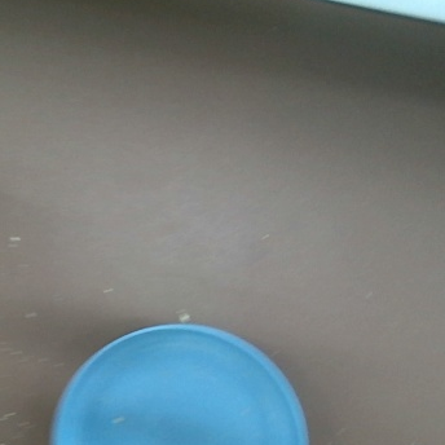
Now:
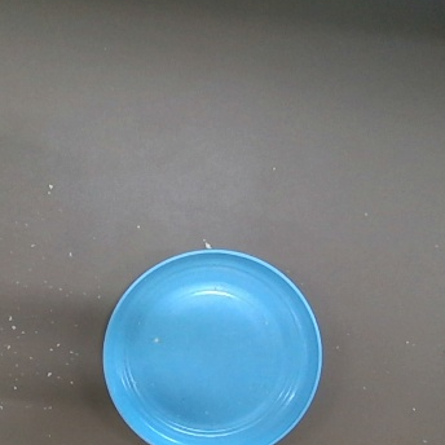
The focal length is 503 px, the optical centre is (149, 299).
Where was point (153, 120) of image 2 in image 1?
[133, 175]
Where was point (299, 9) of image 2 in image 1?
[303, 65]
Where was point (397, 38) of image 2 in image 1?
[413, 102]
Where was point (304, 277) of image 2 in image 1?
[293, 362]
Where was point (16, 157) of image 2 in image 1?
out of view
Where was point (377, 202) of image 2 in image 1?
[381, 283]
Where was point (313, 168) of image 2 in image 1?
[310, 240]
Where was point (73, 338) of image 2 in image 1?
[26, 408]
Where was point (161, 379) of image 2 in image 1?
out of view
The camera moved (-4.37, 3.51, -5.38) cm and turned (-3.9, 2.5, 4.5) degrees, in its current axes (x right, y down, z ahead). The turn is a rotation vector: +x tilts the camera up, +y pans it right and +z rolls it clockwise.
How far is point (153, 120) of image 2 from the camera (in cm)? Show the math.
Match in image 1: (133, 175)
Lens distortion: small
Corrected for the turn = (133, 175) rotated by (3.9, -2.5, -4.5) degrees = (99, 140)
Parallax in x = 99 - 153 = -54 px
Pixels from centre = 99 - 149 = -50 px
Depth = (focal length * move right - pixels from centre * move ahead) / parallax = (503 * (-4.37) - (-50) * (-5.38)) / (-54) = (-2198.11 - 269) / (-54) = -2467.11 / (-54) = 45.7 cm
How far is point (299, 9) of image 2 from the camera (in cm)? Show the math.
Match in image 1: (303, 65)
Lens distortion: small
Corrected for the turn = (303, 65) rotated by (3.9, -2.5, -4.5) degrees = (264, 14)
Parallax in x = 264 - 299 = -35 px
Pixels from centre = 264 - 149 = 115 px
Depth = (focal length * move right - pixels from centre * move ahead) / parallax = (503 * (-4.37) - 115 * (-5.38)) / (-35) = (-2198.11 - (-618.7)) / (-35) = -1579.41 / (-35) = 45.1 cm
